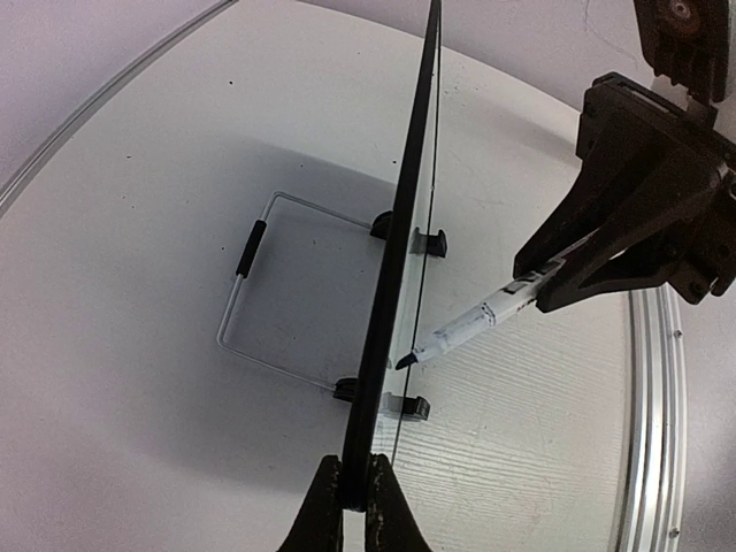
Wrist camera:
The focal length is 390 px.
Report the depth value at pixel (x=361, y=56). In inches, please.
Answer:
21.3in
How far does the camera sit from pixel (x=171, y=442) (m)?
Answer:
0.247m
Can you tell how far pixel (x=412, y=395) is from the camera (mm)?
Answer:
303mm
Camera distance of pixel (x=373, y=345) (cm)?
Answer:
8.4cm
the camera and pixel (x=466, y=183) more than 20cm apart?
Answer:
yes
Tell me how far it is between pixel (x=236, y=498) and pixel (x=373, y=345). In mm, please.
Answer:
230mm
